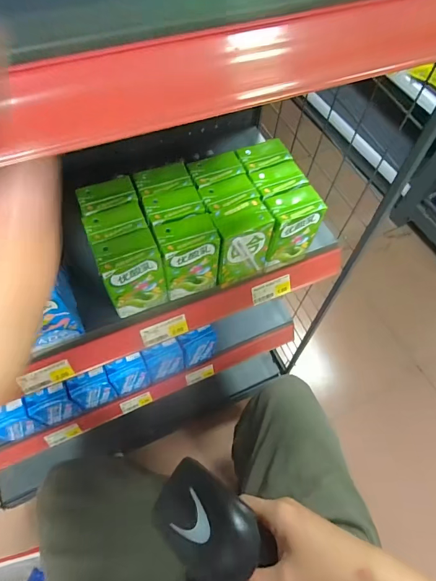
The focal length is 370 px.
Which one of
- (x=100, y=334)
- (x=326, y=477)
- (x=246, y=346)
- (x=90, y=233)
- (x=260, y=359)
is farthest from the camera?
(x=260, y=359)

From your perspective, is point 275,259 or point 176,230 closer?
point 176,230

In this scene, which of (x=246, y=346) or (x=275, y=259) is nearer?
(x=275, y=259)

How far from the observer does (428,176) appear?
131.4 centimetres

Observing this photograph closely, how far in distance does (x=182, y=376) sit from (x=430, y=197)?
1170 millimetres

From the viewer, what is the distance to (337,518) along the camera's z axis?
1.614 feet

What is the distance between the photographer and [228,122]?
0.63 metres

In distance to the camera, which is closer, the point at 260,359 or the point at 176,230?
the point at 176,230

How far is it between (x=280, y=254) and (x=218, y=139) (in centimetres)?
26.5

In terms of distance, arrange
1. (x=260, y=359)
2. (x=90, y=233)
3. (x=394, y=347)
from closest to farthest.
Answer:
(x=90, y=233) → (x=260, y=359) → (x=394, y=347)

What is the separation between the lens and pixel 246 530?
0.30 meters

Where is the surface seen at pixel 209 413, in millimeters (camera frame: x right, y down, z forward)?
(-26, 352, 1047)

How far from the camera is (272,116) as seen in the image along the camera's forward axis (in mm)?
601

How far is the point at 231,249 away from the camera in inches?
16.67

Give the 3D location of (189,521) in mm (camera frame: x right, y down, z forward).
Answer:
(-23, 193, 305)

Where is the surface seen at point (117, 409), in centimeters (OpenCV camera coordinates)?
(-19.5, 22.9, 70.8)

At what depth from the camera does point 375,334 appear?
4.536 ft

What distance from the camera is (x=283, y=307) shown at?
2.638ft

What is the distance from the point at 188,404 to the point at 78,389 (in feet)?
1.55

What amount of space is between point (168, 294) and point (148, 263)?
77mm

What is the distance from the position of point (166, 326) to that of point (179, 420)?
24.95 inches

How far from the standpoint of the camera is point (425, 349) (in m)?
1.45

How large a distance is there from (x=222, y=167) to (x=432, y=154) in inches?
44.46
